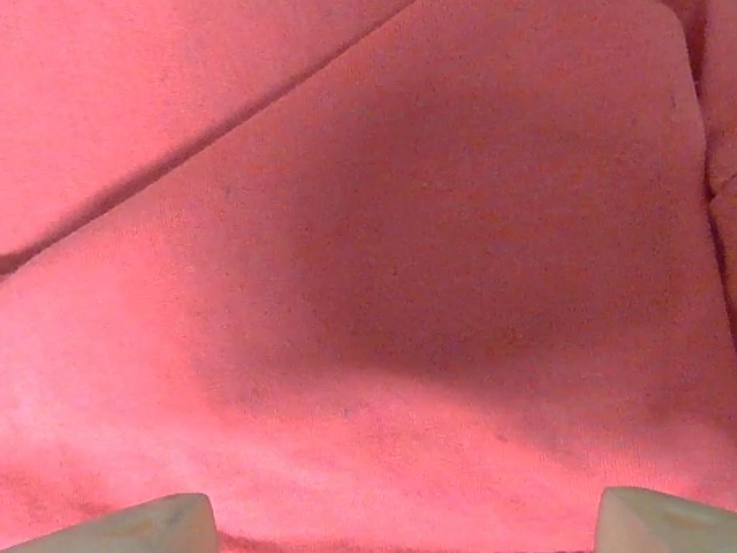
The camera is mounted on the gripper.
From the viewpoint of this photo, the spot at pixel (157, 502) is 9 centimeters away.
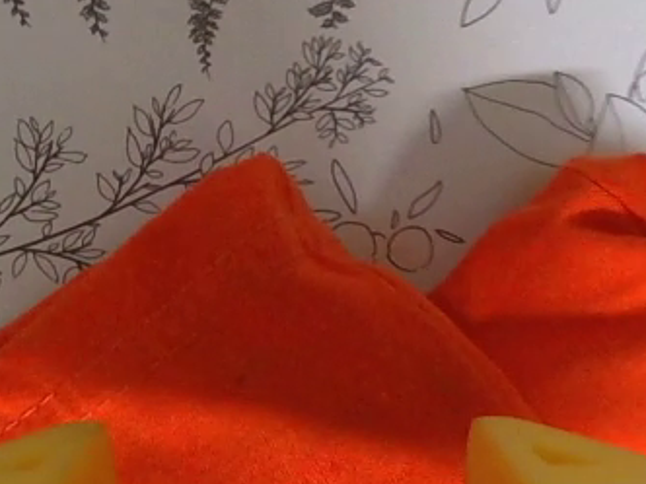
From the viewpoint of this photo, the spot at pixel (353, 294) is 11 centimeters away.
